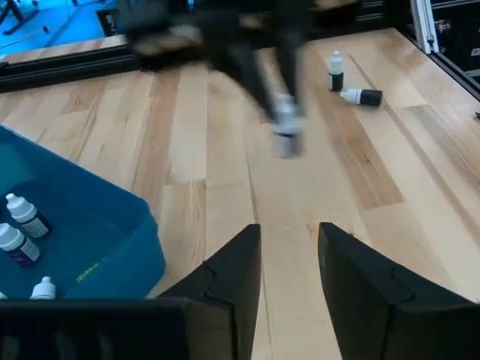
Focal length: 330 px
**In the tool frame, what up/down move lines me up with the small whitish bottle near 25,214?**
down by 6.8cm

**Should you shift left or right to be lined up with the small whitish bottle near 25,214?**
left

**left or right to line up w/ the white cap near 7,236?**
left

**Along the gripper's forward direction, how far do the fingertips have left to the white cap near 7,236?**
13.2cm

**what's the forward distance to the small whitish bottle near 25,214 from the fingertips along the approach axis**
16.1cm

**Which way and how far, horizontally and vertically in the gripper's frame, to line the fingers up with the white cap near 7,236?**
left by 21.7cm and down by 7.4cm

